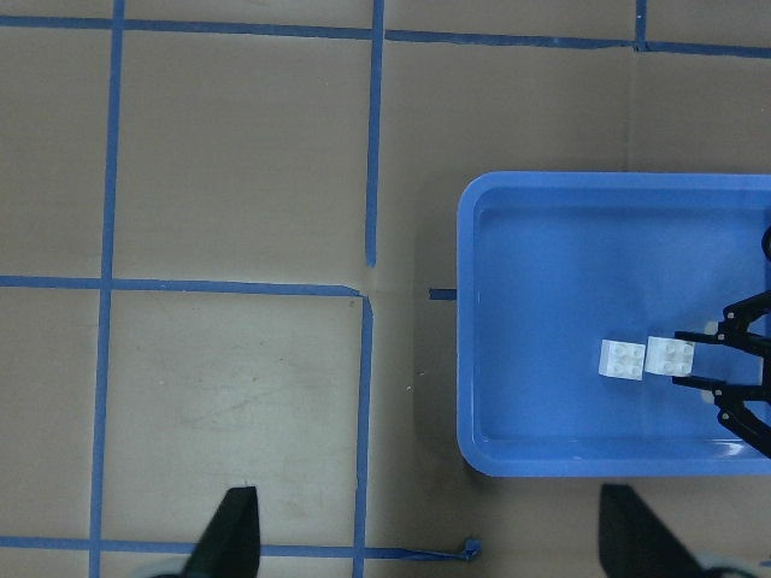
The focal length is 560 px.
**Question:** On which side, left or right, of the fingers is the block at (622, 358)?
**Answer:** right

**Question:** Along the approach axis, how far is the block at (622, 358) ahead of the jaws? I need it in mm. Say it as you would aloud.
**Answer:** three hundred thirty-four millimetres

